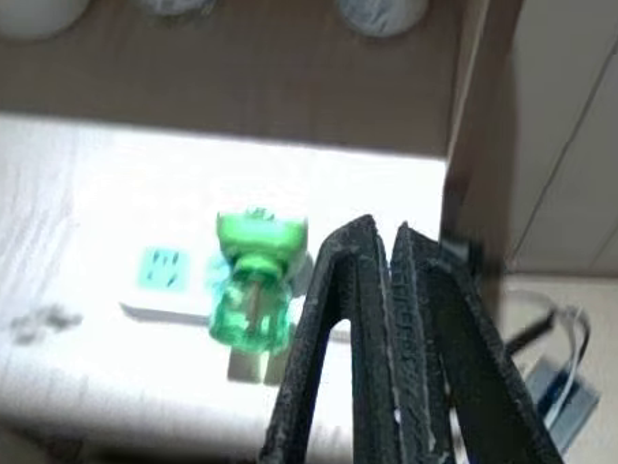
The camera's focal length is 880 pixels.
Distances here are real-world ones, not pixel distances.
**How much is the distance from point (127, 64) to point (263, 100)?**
110 mm

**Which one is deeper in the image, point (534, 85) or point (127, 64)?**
Point (534, 85)

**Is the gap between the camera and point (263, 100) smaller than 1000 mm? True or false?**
True

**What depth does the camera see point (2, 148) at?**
644 mm

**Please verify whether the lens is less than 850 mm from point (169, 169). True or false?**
True

